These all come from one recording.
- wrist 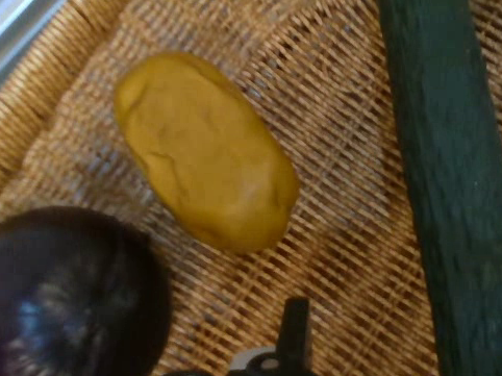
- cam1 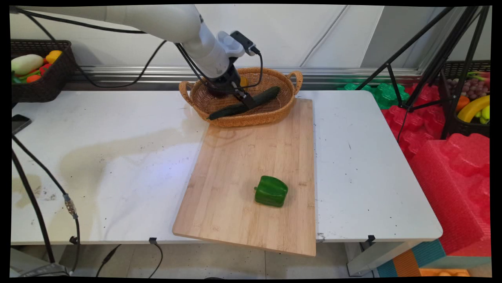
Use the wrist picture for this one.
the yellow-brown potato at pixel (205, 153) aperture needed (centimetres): 5
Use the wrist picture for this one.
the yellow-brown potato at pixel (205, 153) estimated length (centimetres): 9
